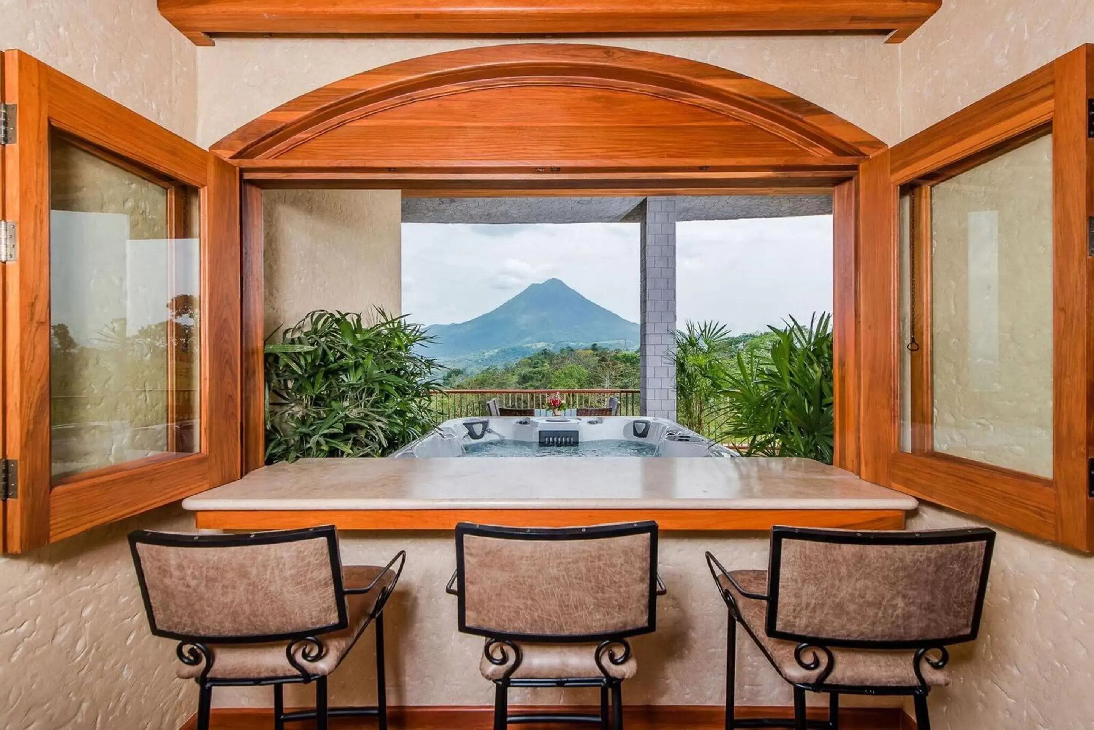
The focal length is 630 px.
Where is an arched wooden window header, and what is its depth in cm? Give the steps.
Pixel: (551, 126)
Endpoints: (218, 142), (879, 142)
Span in the image = 879 − 218 = 661 px
Real span ≈ 183.9 cm
Depth = focal length × real span ÷ span in the image = 630 × 183.9 ÷ 661 = 175.3 cm
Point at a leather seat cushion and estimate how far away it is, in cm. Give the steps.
Pixel: (845, 658)
Endpoints: (718, 581), (947, 684)
Span in the image = √((947 − 718)² + (684 − 581)²) = 251 px
Real span ≈ 50.2 cm
Depth = focal length × real span ÷ span in the image = 630 × 50.2 ÷ 251 = 126.0 cm
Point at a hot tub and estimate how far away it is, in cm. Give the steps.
Pixel: (565, 439)
Endpoints: (400, 449), (735, 455)
Span in the image = √((735 − 400)² + (455 − 449)²) = 335 px
Real span ≈ 226.9 cm
Depth = focal length × real span ÷ span in the image = 630 × 226.9 ÷ 335 = 426.7 cm
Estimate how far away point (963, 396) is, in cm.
156.8
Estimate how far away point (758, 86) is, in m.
1.728
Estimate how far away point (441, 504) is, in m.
1.523
